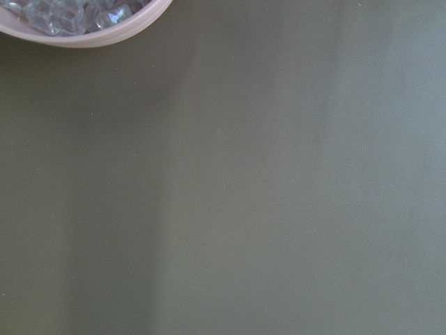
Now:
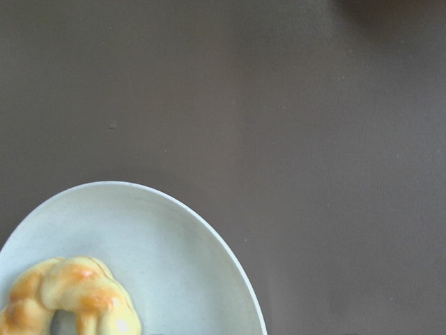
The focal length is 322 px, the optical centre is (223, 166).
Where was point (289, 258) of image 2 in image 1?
out of view
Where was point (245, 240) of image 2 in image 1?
out of view
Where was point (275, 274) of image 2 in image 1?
out of view
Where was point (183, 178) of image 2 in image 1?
out of view
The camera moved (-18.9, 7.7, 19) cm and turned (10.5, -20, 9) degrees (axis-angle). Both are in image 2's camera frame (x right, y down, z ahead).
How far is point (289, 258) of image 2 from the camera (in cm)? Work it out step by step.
Same point in image 1: out of view, so can't triangulate
Depth by eye ≈ 19.0 cm
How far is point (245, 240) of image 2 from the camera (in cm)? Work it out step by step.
Same point in image 1: out of view, so can't triangulate
Depth by eye ≈ 20.0 cm
